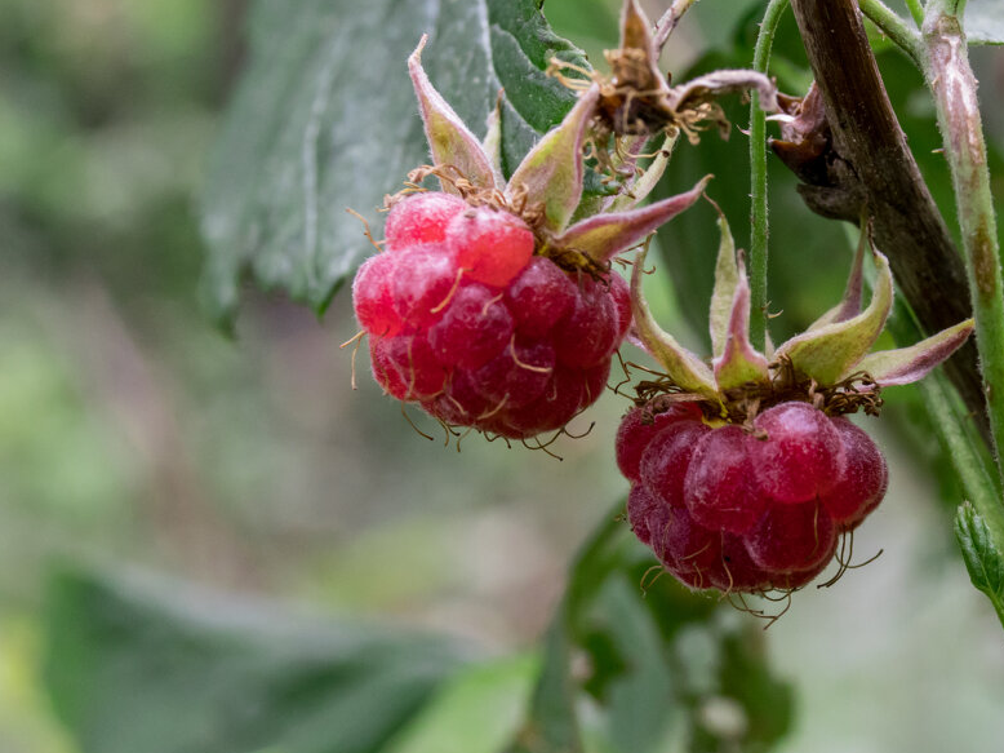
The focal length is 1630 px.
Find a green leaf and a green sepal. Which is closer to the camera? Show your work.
Green leaf: pixel (229, 692), depth ≈ 19.1 cm
Green sepal: pixel (451, 132), depth ≈ 9.8 cm
Comparison: 9.8 < 19.1
Closer: green sepal
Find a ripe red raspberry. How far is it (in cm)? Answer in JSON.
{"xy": [484, 319], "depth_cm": 8.9}
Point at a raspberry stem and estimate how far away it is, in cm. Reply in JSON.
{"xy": [760, 173], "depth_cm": 9.1}
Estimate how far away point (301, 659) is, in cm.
19.2
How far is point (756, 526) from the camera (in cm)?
9.0
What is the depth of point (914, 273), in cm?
9.4
